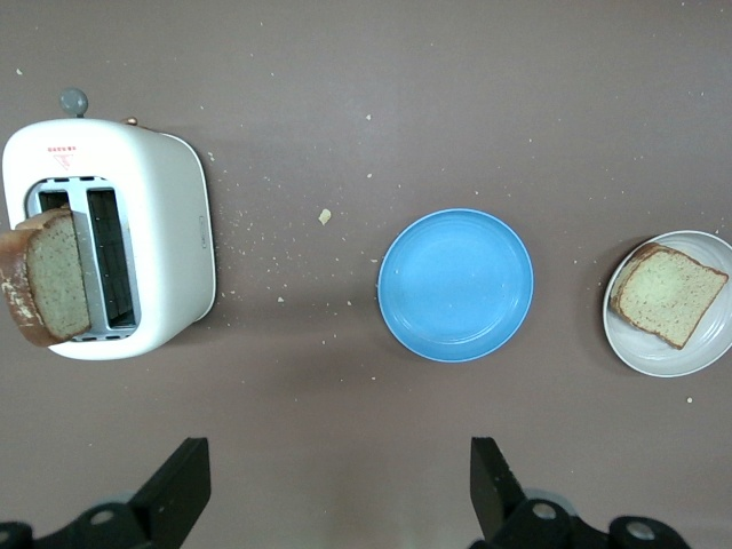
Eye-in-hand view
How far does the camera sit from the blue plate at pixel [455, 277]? about 58.0 centimetres
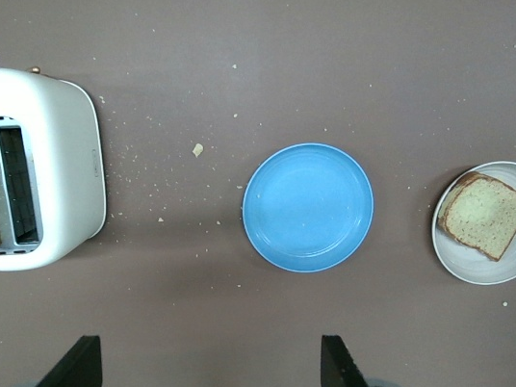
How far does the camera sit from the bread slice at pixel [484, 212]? about 56.6 centimetres
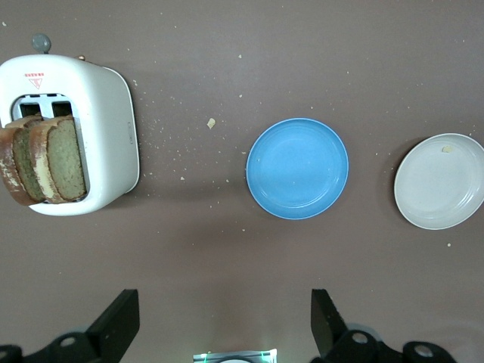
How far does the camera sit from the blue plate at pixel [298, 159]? about 58.0 centimetres
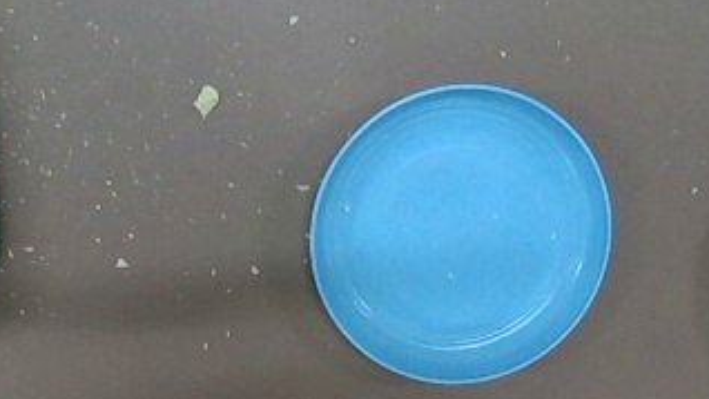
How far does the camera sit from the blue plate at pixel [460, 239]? about 58.5 centimetres
